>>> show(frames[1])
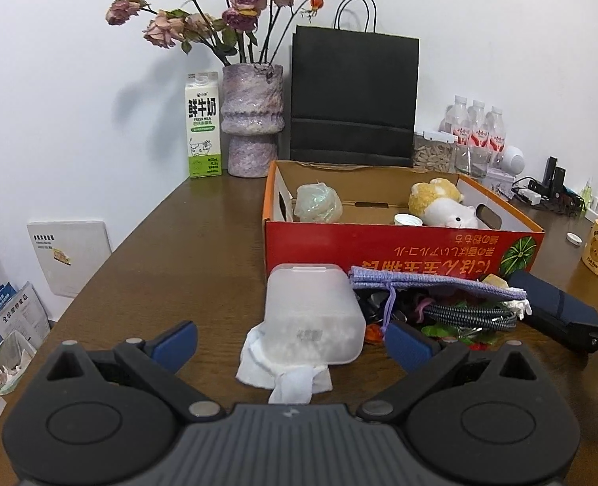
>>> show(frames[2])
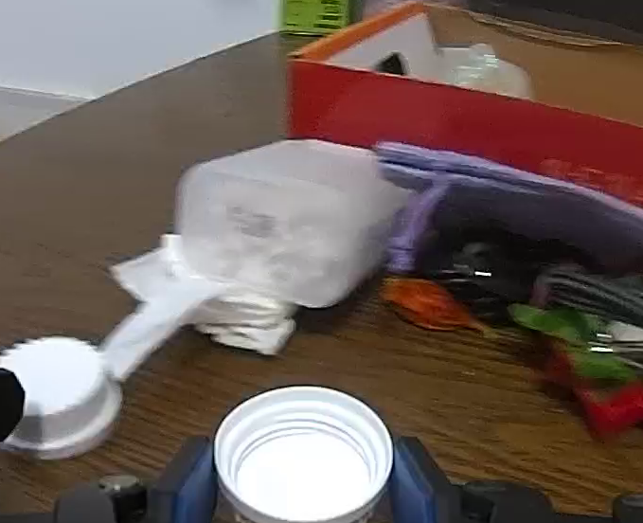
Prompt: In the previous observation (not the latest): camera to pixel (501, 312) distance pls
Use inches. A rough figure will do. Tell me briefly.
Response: Roughly 7 inches from the viewpoint.

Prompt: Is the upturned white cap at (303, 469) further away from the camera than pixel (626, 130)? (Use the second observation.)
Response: No.

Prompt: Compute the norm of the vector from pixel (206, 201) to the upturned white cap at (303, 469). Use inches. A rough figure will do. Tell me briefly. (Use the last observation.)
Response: Somewhere around 5 inches.

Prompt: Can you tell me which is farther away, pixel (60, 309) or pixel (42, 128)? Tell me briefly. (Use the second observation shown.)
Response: Probably pixel (42, 128).

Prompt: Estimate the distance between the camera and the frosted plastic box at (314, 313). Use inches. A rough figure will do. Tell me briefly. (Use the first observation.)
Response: It's 7 inches away.

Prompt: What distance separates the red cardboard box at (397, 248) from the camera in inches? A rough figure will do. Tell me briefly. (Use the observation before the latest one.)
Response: Its depth is about 10 inches.

